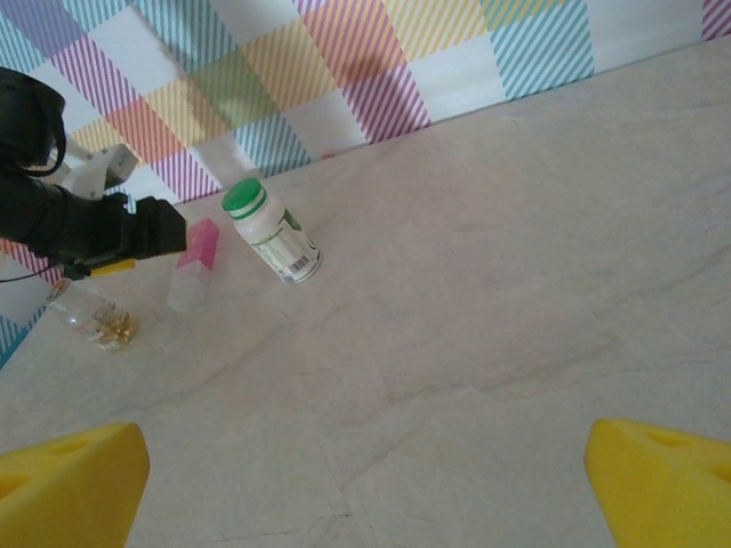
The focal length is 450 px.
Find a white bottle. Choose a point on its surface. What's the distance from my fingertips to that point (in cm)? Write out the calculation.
Where the fingertips would meet: at (367, 444), depth ≈ 9.3 cm
White bottle: at (272, 236), depth ≈ 41.2 cm
Ahead = object depth − fingertip depth = 41.2 − 9.3 = 31.9 cm
Right of the fingertips ≈ -8.2 cm
Down from the fingertips ≈ -7.1 cm
Straight-line distance = √(ahead² + right² + down²) = √(31.9² + (-8.2)² + (-7.1)²) = 33.7 cm
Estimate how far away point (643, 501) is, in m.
0.076
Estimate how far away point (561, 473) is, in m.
0.244
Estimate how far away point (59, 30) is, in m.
0.548
